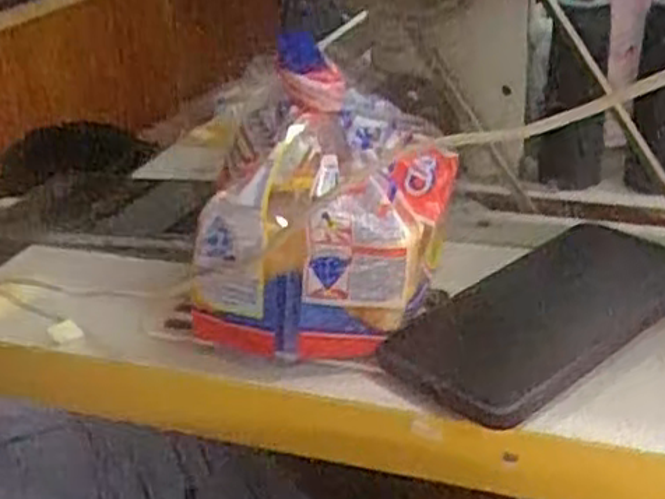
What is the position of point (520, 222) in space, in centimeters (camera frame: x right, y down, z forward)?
(10.9, -1.5, 52.6)

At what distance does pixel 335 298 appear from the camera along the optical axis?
1.315 feet

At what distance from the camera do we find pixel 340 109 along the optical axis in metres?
0.422

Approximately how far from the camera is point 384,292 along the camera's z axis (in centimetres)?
39.7

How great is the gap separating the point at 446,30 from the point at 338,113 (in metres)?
0.163

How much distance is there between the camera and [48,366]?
0.442 meters

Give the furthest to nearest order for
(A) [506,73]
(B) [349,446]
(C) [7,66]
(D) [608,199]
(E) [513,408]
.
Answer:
1. (C) [7,66]
2. (A) [506,73]
3. (D) [608,199]
4. (B) [349,446]
5. (E) [513,408]

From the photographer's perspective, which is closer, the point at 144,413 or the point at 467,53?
the point at 144,413

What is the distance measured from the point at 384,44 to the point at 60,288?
224 mm

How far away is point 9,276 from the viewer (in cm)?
48.9

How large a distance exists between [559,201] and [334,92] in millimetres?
196

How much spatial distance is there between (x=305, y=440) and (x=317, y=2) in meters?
0.201

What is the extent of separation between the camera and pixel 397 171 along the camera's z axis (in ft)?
1.346

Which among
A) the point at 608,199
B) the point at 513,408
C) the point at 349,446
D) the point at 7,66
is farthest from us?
the point at 7,66

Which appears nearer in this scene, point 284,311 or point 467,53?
point 284,311

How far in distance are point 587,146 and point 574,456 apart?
285 millimetres

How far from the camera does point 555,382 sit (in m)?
0.379

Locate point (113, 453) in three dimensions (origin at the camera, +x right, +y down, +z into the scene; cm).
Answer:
(-17.8, 16.7, 76.6)

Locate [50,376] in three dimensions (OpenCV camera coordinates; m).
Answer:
(-0.132, 0.060, 0.443)

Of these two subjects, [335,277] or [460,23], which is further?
[460,23]

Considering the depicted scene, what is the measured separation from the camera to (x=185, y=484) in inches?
31.39

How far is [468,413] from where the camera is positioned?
374mm

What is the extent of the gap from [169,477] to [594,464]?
50.4 centimetres
